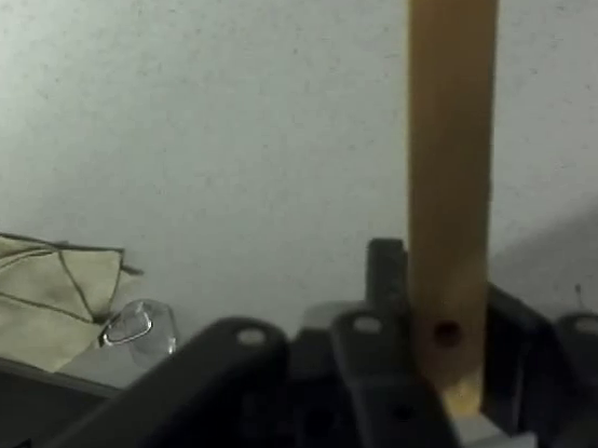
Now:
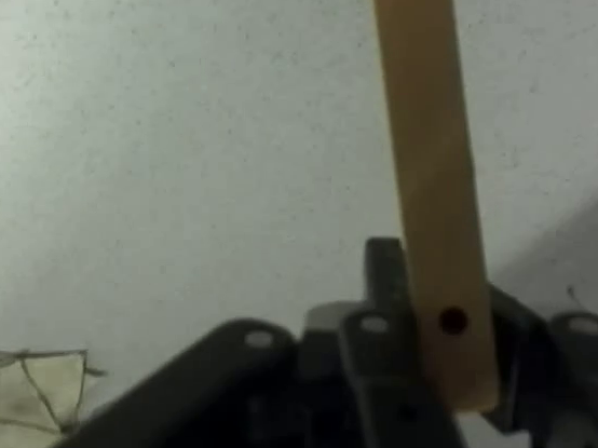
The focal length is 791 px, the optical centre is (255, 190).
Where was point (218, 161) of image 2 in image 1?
[278, 80]
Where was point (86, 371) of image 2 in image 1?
[123, 269]
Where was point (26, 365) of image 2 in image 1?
[63, 256]
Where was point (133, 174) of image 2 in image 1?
[187, 83]
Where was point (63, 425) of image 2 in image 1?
[95, 316]
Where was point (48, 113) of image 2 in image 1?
[103, 11]
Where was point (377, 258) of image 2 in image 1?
on the gripper
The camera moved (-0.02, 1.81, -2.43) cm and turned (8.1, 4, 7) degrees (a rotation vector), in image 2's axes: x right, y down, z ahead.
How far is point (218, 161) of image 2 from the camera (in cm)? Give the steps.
Match in image 1: (278, 80)
Lens distortion: small
With the camera's turn undone = (278, 80) rotated by (-8.1, -4, -7) degrees = (216, 194)
Disparity in y = 194 - 161 = 33 px
Pixels from centre = 194 - 190 = 4 px
Depth = (focal length × move down - pixels from centre × move ahead) / disparity = (791 × 1.81 - 4 × (-2.43)) / 33 = (1431.71 - (-9.72)) / 33 = 1441.43 / 33 = 43.7 cm
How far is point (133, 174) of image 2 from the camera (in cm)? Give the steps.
Match in image 1: (187, 83)
Lens distortion: small
With the camera's turn undone = (187, 83) rotated by (-8.1, -4, -7) degrees = (126, 207)
Disparity in y = 207 - 174 = 33 px
Pixels from centre = 207 - 190 = 17 px
Depth = (focal length × move down - pixels from centre × move ahead) / disparity = (791 × 1.81 - 17 × (-2.43)) / 33 = (1431.71 - (-41.31)) / 33 = 1473.02 / 33 = 44.6 cm
